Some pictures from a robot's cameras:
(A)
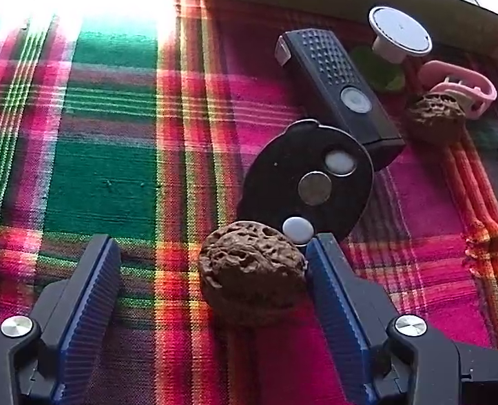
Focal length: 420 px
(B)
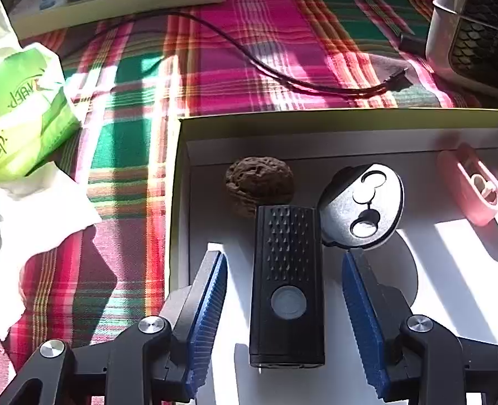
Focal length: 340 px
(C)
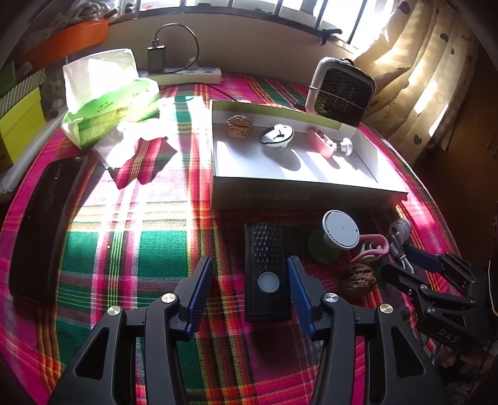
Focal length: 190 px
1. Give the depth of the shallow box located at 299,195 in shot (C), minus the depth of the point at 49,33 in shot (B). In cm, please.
-13.3 cm
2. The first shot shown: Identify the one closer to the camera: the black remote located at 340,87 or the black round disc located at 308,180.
The black round disc
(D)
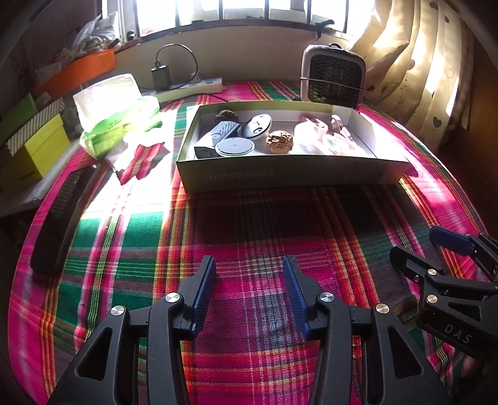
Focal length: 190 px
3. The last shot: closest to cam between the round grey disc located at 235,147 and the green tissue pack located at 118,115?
The round grey disc
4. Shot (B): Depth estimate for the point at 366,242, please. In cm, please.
Approximately 13.8 cm
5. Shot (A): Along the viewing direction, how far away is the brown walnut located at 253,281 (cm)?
Approximately 11.1 cm
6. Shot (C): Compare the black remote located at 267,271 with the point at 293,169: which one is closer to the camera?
The black remote located at 267,271
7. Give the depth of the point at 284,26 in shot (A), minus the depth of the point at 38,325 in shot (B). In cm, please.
6.8 cm
